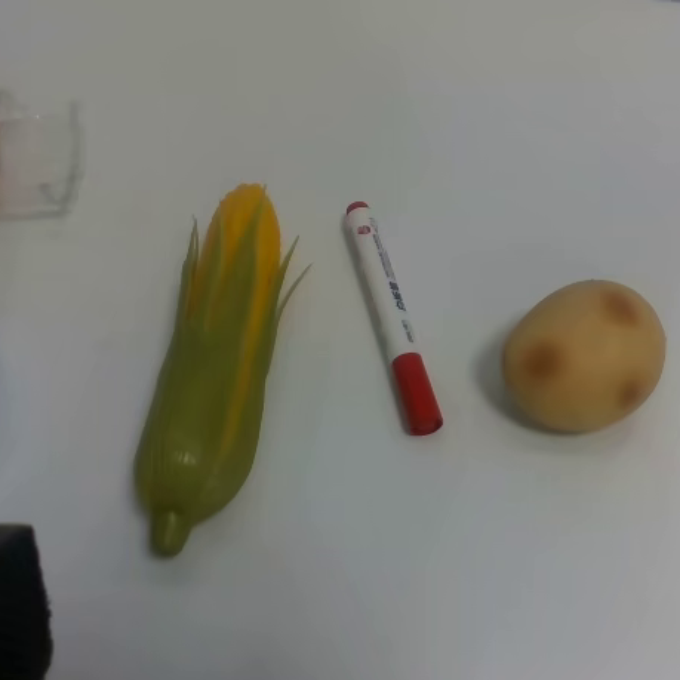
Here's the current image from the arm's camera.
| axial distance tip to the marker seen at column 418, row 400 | 27.6 centimetres |
